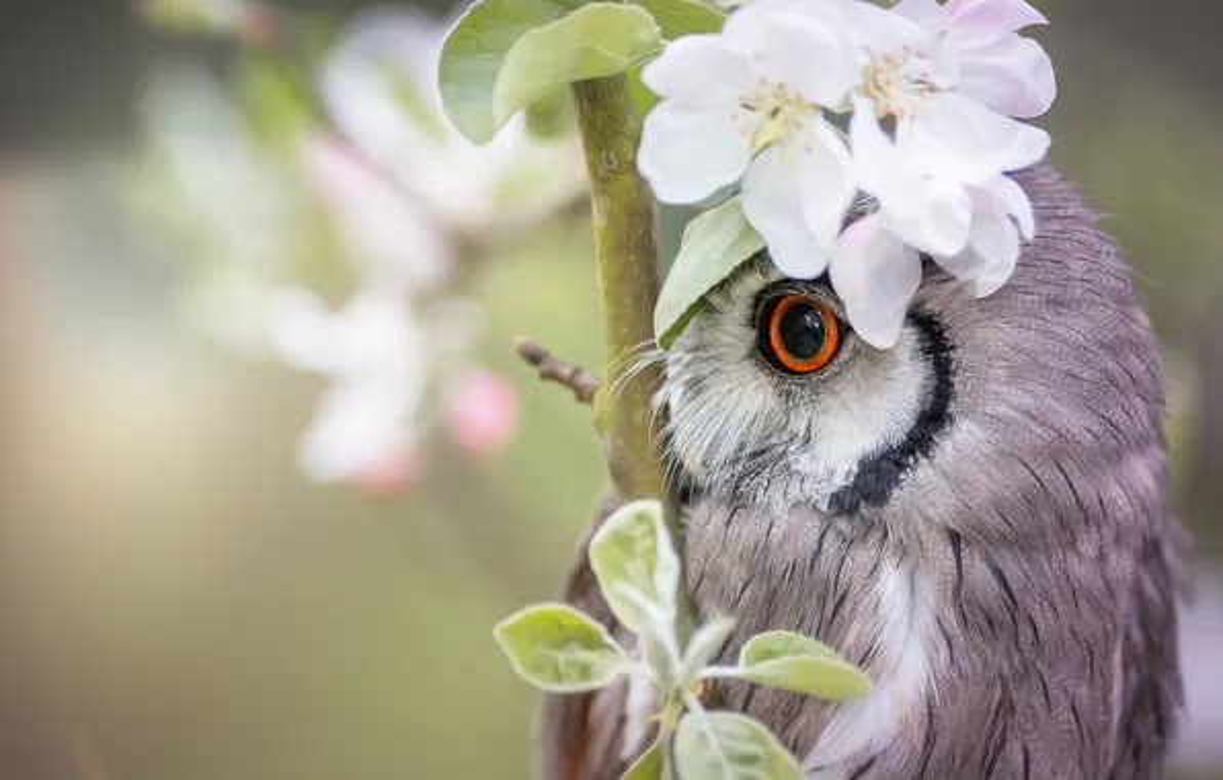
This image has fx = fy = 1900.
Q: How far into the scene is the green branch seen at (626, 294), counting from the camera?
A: 31.8 cm.
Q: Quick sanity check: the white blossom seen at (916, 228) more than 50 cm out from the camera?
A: Nope.
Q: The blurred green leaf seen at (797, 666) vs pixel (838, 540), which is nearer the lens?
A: The blurred green leaf seen at (797, 666).
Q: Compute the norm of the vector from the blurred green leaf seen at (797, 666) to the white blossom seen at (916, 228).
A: 6.9 cm.
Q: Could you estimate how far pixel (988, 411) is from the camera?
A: 33.0 cm.
